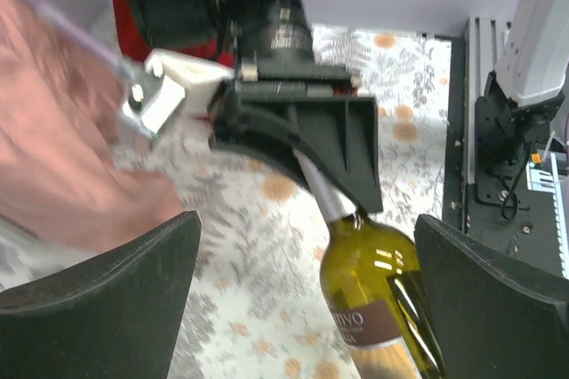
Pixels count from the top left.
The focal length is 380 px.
| distance from fingertips to the pink garment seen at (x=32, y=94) (metres) | 0.276 |
| fingertip plane to the wine bottle (metres) | 0.022 |
| the wine bottle offset left or right of the jaws (metres) | right 0.037 |
